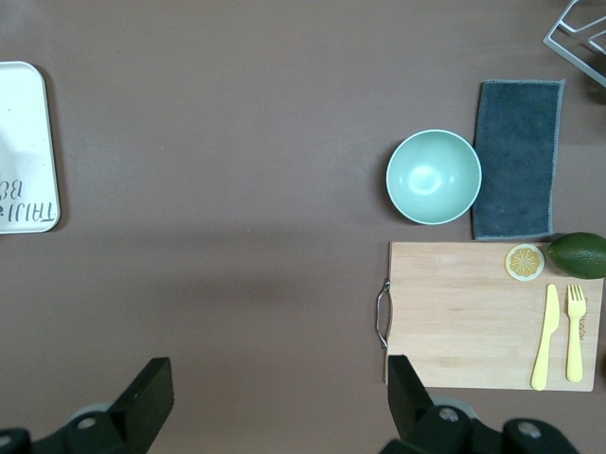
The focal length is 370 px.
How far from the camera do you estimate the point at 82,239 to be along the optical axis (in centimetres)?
59.9

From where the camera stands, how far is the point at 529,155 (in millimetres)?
555

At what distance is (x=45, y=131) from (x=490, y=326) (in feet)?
2.535

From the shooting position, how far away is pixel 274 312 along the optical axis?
60.0 centimetres

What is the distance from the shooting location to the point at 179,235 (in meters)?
0.592

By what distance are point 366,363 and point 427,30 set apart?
0.530 meters

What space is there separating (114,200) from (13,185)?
0.167 meters

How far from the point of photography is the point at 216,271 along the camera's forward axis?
59.6 cm

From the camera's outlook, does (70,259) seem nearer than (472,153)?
No

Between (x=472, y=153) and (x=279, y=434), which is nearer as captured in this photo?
(x=472, y=153)

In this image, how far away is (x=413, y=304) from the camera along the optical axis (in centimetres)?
57.7

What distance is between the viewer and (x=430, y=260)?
0.569m

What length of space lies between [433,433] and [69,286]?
26.34 inches

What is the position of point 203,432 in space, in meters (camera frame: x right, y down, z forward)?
(-0.176, 0.353, 0.628)

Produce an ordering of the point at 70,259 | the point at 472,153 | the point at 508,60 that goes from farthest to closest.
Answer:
the point at 70,259
the point at 508,60
the point at 472,153

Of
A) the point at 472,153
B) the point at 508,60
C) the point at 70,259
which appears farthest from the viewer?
the point at 70,259

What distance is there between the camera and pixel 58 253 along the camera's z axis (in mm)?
603

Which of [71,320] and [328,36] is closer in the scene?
[328,36]

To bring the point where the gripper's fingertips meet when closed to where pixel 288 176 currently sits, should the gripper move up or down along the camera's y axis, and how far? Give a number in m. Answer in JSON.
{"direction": "up", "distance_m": 0.141}

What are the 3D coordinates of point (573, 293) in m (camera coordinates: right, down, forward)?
(0.416, 0.101, 0.562)

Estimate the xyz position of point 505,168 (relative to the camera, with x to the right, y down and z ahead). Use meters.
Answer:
(0.306, -0.091, 0.558)

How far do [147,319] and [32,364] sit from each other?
0.223 metres

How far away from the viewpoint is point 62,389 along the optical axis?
2.063ft

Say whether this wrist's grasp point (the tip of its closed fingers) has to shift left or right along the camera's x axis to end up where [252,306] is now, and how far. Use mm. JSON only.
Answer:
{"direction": "left", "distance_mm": 76}

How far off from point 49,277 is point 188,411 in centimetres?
32.7

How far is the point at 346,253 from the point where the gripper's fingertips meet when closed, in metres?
0.429

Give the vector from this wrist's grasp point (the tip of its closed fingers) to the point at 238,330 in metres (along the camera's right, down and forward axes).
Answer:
(-0.100, 0.109, 0.442)
